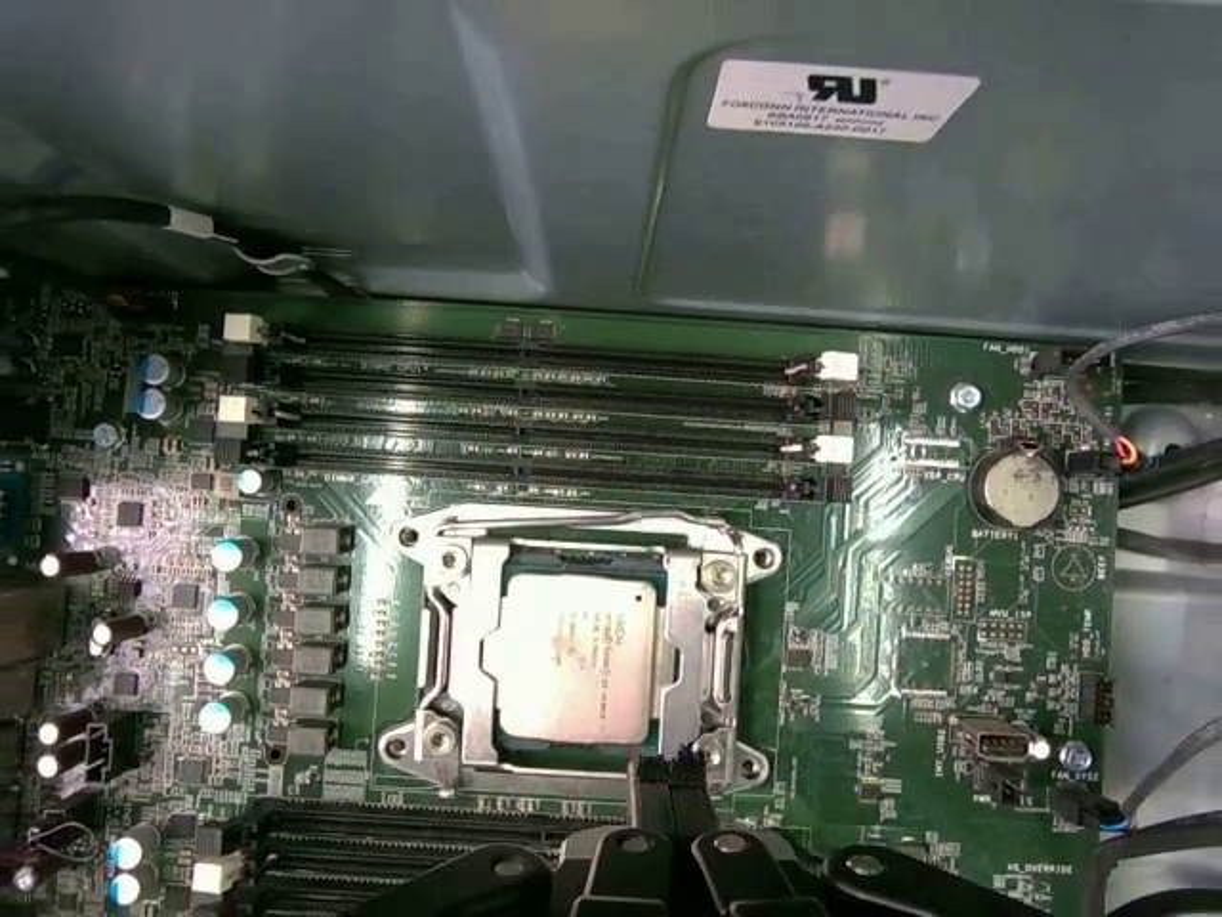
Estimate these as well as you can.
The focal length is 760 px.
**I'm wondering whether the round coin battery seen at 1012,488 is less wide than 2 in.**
Yes.

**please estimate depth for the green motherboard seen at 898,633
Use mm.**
202 mm.

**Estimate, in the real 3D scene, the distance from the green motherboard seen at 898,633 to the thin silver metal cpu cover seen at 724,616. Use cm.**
4.9 cm.

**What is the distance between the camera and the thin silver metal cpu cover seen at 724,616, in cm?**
19.5 cm.

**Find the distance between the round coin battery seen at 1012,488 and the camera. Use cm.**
19.7 cm.

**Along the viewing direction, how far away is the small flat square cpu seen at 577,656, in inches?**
7.6 in.

